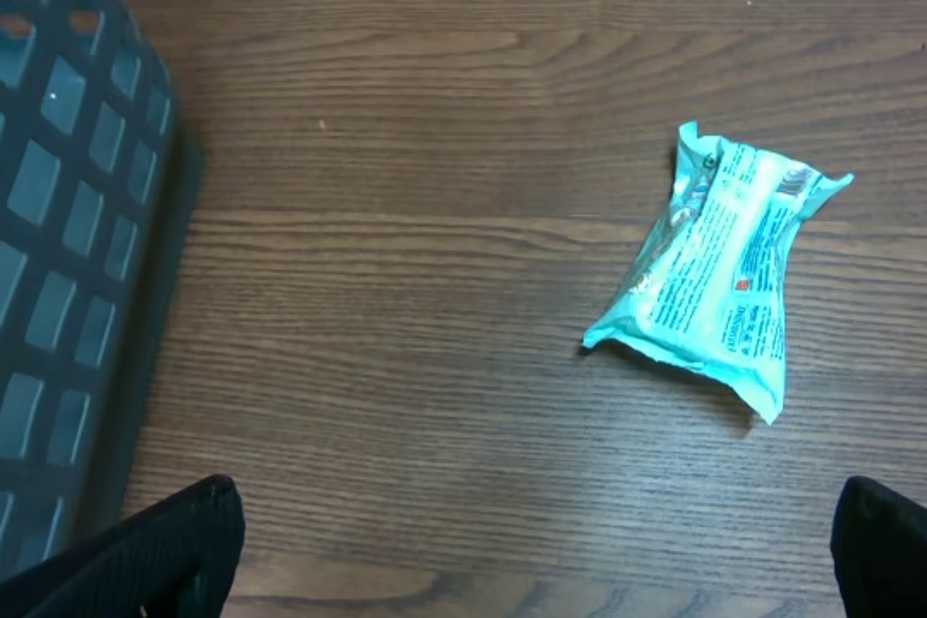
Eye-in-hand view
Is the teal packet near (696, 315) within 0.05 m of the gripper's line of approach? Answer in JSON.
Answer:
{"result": false}
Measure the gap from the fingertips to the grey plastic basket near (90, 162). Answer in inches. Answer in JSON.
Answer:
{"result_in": 8.4}
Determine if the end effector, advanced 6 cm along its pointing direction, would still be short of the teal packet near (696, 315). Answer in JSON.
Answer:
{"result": true}
